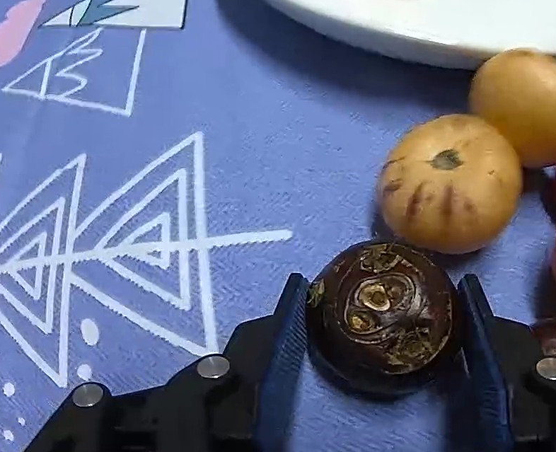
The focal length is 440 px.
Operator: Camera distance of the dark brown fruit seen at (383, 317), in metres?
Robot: Its depth is about 0.10m.
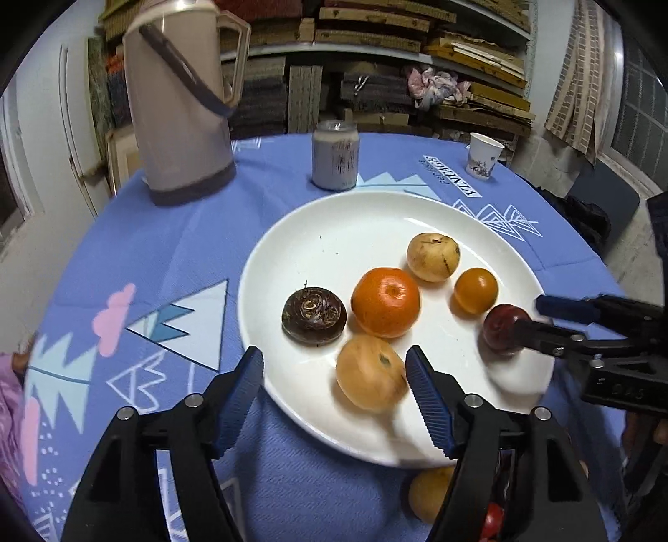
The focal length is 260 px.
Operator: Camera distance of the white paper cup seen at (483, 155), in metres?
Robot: Its depth is about 0.39m.
